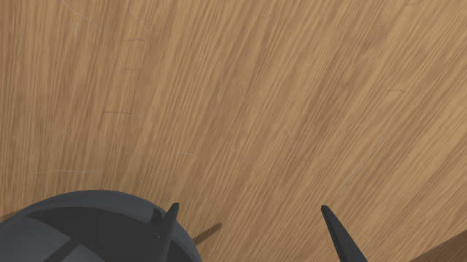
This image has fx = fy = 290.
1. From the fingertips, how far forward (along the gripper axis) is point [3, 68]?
roughly 3.9 cm
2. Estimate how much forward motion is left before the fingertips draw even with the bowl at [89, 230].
roughly 3.7 cm
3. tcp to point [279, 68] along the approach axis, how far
roughly 3.9 cm
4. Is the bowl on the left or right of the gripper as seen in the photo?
left
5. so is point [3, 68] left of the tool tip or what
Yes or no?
yes
